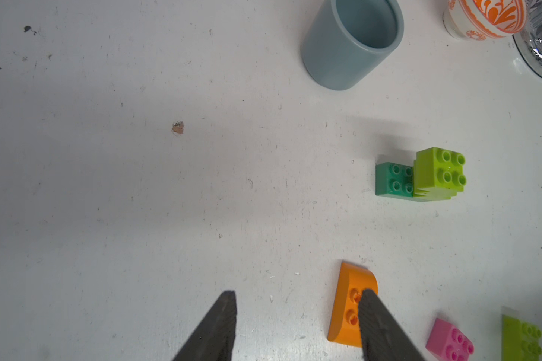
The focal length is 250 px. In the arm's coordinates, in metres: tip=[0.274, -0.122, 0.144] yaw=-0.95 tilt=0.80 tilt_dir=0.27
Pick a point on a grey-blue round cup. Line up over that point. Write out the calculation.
Grey-blue round cup: at (349, 57)
Spot straight below the gripper: (234, 259)
Gap right in the image: about 0.084 m
Gap up in the image: about 0.162 m
Image right, in the arm's axes = (cos(yaw), sin(yaw)) = (cos(-0.95), sin(-0.95)) = (0.582, -0.813)
Image up, in the arm's axes = (-sin(yaw), cos(yaw)) = (0.813, 0.582)
Move = gap right * image right + gap up * image up = 0.084 * (0.582, -0.813) + 0.162 * (0.813, 0.582) = (0.181, 0.026) m
Target = tip + move = (0.274, -0.122) + (0.181, 0.026) = (0.455, -0.096) m
Distance to move = sqrt(0.181^2 + 0.026^2) = 0.183 m
Lined up before the move (within 0.02 m)? 0.183 >= 0.02, so no
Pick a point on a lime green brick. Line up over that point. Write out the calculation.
Lime green brick: at (520, 334)
Spot straight below the gripper: (234, 259)
Gap right in the image: about 0.318 m
Gap up in the image: about -0.082 m
Image right, in the arm's axes = (cos(yaw), sin(yaw)) = (cos(-0.95), sin(-0.95)) = (0.582, -0.813)
Image up, in the arm's axes = (-sin(yaw), cos(yaw)) = (0.813, 0.582)
Move = gap right * image right + gap up * image up = 0.318 * (0.582, -0.813) + (-0.082) * (0.813, 0.582) = (0.118, -0.306) m
Target = tip + move = (0.274, -0.122) + (0.118, -0.306) = (0.392, -0.428) m
Distance to move = sqrt(0.118^2 + (-0.306)^2) = 0.328 m
Lined up before the move (within 0.02 m)? 0.328 >= 0.02, so no
